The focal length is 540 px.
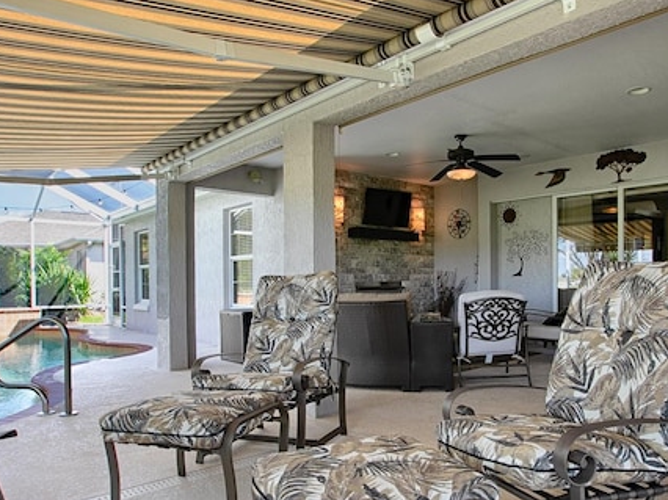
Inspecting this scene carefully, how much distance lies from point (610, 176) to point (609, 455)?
252 inches

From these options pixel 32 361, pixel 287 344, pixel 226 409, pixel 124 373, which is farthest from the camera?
pixel 32 361

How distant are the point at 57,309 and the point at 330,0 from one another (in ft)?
45.5

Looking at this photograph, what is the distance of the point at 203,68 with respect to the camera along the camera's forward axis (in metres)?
3.75

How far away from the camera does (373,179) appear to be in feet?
29.1

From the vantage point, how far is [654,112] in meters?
5.42

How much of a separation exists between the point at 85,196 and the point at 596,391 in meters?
13.5

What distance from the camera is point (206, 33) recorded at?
324 centimetres

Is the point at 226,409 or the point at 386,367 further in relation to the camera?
the point at 386,367

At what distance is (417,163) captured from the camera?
26.4 ft

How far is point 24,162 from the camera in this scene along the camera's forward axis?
7.19 m

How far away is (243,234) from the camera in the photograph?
9420 mm

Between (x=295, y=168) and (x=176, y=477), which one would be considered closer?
(x=176, y=477)

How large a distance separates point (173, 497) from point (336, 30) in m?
2.75

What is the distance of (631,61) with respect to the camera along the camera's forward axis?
4.13m

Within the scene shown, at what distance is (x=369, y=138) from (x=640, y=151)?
3.57 meters

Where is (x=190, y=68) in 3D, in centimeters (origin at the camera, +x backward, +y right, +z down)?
(-373, -91, -117)

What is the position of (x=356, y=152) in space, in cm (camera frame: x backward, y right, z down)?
(-746, 34, -131)

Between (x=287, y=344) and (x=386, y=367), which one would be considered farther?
(x=386, y=367)

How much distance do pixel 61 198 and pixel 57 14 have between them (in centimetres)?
1260

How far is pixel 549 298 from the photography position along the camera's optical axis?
25.8 feet

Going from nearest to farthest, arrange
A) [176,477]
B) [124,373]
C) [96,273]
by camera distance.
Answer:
[176,477], [124,373], [96,273]

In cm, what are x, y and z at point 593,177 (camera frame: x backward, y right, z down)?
(-732, 367, -102)
